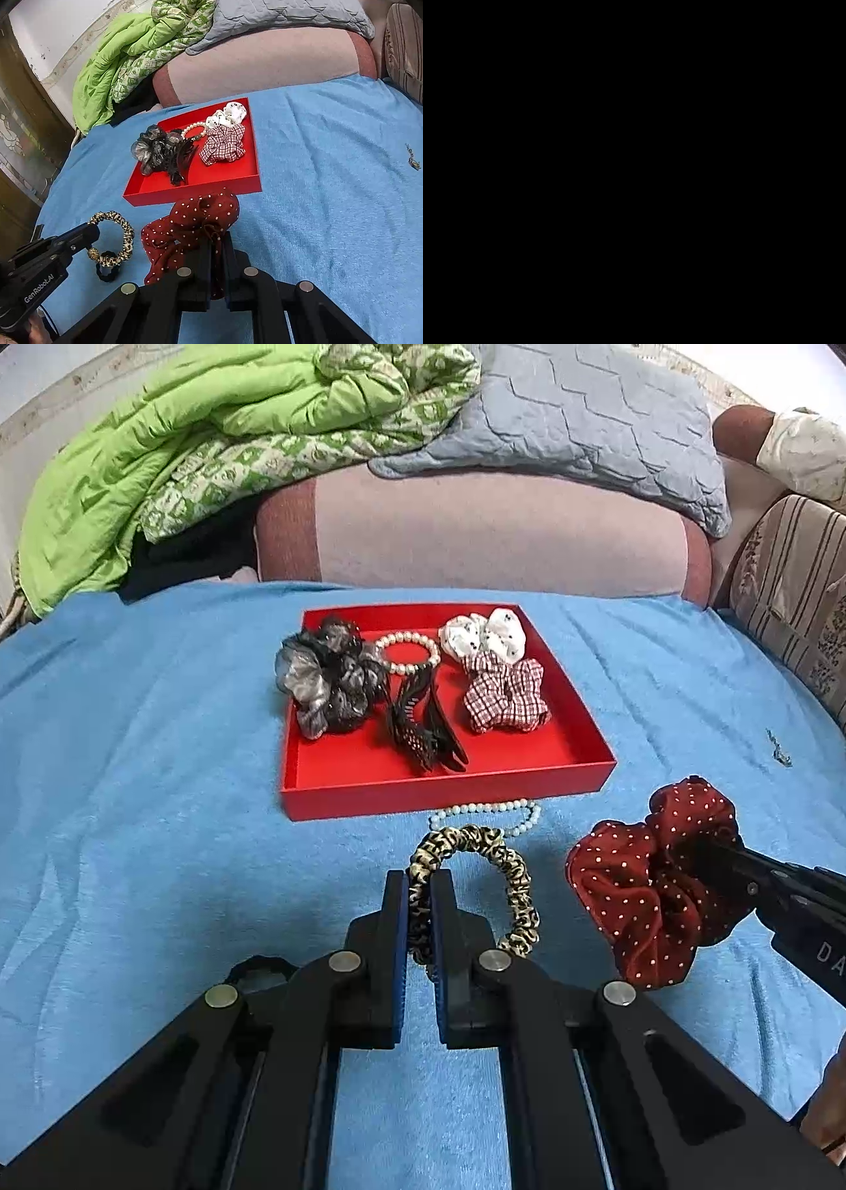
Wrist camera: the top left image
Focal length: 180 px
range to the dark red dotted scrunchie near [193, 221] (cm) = 11.5
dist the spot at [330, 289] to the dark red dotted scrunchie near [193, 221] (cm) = 15.7
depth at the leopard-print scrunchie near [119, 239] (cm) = 26.9
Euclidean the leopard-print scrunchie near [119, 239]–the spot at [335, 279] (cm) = 32.4
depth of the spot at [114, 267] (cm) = 22.4
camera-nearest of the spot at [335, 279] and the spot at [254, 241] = spot at [335, 279]
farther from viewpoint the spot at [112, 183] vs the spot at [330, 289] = spot at [112, 183]
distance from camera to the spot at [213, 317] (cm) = 14.6
